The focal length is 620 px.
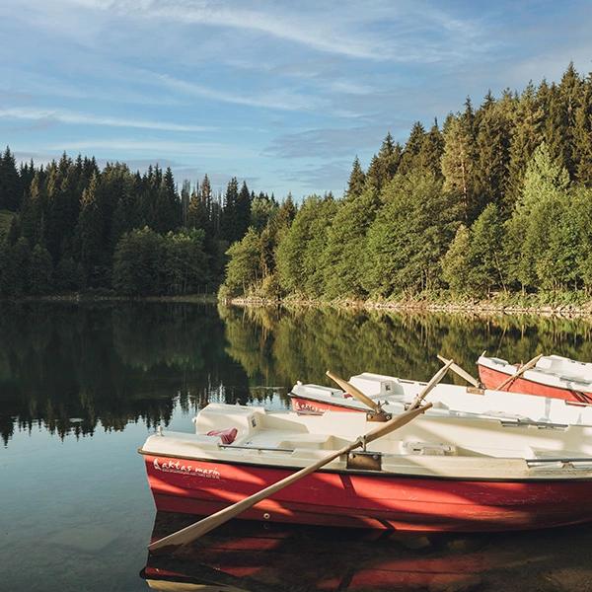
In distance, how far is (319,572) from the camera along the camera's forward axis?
9281 mm

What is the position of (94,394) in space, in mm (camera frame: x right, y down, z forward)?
(-7556, 3677, 23359)

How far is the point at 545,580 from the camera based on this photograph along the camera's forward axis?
8930 mm

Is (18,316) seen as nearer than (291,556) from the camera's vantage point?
No

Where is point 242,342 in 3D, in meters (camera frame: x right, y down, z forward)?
(-3.44, 3.00, 39.91)

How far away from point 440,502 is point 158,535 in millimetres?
4787

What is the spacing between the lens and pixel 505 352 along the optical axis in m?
32.4

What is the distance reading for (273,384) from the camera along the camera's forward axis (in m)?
25.3

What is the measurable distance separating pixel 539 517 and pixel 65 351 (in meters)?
30.8

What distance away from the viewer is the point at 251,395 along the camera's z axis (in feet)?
76.1

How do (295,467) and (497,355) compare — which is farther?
(497,355)

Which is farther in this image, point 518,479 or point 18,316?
point 18,316

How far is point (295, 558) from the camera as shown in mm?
9703

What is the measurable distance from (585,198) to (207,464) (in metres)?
62.1

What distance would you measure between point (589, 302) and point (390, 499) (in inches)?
2249

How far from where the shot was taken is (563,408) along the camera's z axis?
1473 centimetres

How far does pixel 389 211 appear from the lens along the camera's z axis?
7875 centimetres

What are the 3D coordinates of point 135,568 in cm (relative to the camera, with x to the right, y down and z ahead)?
(-244, 415, 949)

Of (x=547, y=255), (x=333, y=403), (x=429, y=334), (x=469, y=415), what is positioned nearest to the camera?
(x=469, y=415)

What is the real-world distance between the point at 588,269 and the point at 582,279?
3195mm

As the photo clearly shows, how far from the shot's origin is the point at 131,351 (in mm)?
35906

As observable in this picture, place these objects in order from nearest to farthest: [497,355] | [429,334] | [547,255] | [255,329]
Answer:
[497,355], [429,334], [255,329], [547,255]

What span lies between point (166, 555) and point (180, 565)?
1.24 ft
